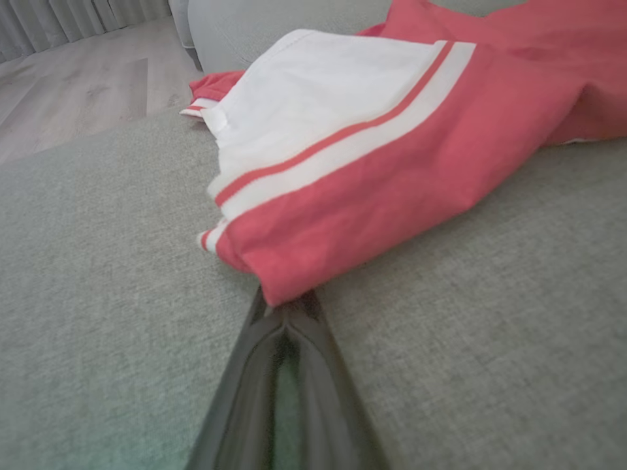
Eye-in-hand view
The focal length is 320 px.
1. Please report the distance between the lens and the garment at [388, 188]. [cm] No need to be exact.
10 cm.
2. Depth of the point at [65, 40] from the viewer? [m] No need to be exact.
2.58 m.
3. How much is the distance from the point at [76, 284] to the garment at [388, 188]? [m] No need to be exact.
0.12 m.
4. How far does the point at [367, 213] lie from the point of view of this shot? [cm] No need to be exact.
9 cm.
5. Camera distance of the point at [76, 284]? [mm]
112 mm.
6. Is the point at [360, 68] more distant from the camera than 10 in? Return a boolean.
False
